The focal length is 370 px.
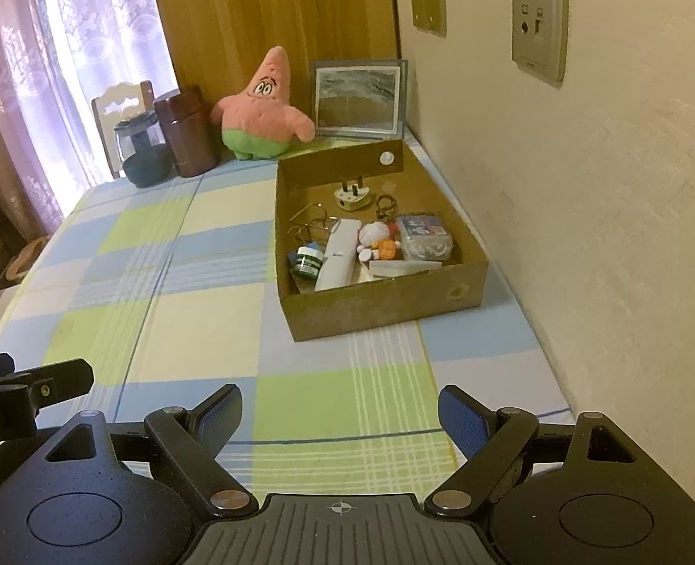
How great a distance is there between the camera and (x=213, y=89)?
73.8 centimetres

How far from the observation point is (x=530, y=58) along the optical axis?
26.7 centimetres

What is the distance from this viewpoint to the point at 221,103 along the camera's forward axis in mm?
728

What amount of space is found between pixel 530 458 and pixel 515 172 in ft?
1.183

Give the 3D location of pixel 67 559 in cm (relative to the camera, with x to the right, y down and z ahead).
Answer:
(-4.0, 3.9, 3.2)

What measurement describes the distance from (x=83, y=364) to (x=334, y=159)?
53.0 centimetres

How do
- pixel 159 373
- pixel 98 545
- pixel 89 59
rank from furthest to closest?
pixel 89 59 → pixel 159 373 → pixel 98 545

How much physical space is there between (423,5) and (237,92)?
453 mm

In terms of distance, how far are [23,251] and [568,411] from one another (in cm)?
262.8

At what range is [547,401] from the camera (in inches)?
12.16

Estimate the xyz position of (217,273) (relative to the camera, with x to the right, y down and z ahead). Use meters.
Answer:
(-0.180, -0.014, 0.507)

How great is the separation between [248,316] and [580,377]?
1.188ft

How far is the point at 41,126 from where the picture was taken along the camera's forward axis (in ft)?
4.373

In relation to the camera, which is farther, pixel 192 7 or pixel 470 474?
pixel 192 7

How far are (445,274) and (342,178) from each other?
337mm

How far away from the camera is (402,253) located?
443 millimetres

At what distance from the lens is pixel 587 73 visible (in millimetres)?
208

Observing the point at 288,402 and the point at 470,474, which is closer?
the point at 470,474

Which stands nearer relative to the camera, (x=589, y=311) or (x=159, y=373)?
(x=589, y=311)

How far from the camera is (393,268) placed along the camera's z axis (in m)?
0.402

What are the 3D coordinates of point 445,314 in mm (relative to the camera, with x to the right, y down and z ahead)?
(107, 34, 403)

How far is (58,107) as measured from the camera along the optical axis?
1.299 m

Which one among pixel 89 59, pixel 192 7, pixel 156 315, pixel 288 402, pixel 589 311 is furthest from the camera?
pixel 89 59
